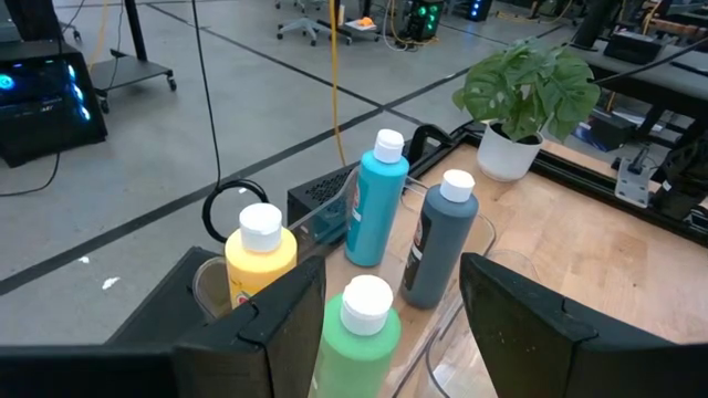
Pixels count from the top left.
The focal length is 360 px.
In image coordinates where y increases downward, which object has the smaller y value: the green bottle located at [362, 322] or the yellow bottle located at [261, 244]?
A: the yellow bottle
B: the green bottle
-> A
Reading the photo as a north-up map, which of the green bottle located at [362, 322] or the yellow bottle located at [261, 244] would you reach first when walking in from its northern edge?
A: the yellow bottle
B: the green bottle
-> A
